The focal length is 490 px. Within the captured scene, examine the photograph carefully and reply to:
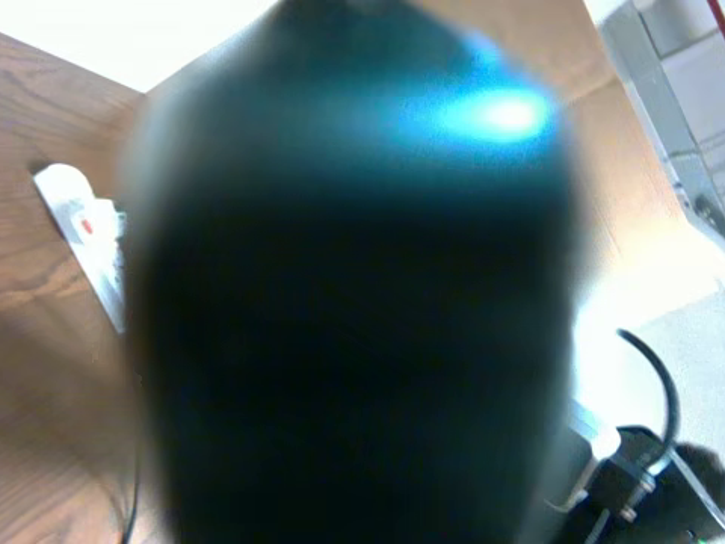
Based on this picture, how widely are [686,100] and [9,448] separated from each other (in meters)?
3.567

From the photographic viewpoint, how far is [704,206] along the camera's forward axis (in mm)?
3161

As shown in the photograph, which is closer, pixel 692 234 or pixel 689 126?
pixel 692 234

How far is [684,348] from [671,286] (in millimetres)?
3015

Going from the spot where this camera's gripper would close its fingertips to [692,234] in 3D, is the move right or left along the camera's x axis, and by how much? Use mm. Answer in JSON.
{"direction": "right", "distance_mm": 574}

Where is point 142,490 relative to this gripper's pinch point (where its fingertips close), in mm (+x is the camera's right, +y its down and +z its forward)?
(-213, 185, 379)

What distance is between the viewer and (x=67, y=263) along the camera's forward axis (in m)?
0.516

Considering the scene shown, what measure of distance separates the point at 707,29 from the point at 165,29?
3048 mm

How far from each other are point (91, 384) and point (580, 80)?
87.4 centimetres

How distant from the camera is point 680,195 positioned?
325.9cm

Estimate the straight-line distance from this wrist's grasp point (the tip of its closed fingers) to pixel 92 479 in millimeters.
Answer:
431

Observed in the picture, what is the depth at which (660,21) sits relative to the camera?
2.880 metres

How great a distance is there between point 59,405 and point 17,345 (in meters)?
0.066

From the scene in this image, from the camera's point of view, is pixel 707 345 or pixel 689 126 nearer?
pixel 689 126

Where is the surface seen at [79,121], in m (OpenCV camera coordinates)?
(-0.402, -0.214, 0.667)

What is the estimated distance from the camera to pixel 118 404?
1.627ft

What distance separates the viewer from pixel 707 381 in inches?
133.62

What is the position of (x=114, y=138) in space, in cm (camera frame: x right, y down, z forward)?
(-38.9, -21.0, 74.1)

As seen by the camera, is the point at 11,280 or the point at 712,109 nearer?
the point at 11,280

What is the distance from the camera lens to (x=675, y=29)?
283.7 cm

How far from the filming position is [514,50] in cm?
86.9

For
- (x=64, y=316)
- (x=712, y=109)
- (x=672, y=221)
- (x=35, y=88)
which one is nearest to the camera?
(x=64, y=316)

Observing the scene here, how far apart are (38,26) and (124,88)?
0.804 feet

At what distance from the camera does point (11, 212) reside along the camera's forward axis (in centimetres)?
47.0

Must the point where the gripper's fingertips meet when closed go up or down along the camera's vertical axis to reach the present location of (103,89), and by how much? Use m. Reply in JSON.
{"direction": "up", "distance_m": 0.336}

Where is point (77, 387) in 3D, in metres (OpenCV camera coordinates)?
(-0.274, 0.111, 0.452)

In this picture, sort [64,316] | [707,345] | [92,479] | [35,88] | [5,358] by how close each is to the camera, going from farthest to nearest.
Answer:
[707,345] > [35,88] > [64,316] > [92,479] > [5,358]
